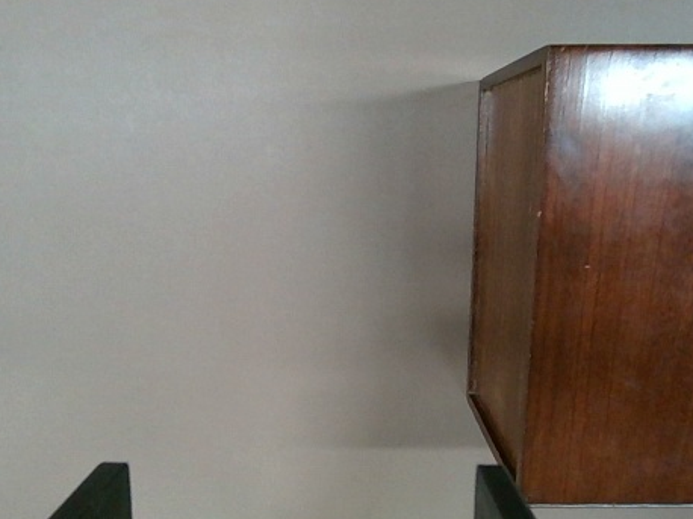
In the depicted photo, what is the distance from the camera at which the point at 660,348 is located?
0.434m

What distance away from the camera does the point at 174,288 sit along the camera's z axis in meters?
0.647

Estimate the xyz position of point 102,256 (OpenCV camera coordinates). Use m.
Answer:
(-0.269, -0.003, 0.640)

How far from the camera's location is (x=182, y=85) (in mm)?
609

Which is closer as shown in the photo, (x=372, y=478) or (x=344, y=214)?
(x=344, y=214)

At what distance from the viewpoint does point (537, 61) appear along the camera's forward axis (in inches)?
16.57

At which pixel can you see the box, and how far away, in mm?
[668,270], 423 mm

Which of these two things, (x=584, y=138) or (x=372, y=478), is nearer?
(x=584, y=138)

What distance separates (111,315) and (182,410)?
0.136 metres

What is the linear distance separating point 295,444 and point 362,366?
123 millimetres

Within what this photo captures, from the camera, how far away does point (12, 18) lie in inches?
23.47

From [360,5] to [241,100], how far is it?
0.506ft

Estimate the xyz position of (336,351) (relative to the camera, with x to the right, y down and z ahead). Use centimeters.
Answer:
(-1.1, 10.4, 65.9)

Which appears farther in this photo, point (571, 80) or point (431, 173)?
point (431, 173)

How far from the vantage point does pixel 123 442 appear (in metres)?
0.680

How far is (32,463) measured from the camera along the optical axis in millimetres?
684

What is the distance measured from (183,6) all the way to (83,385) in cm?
43.0

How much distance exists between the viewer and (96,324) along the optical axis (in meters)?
0.654
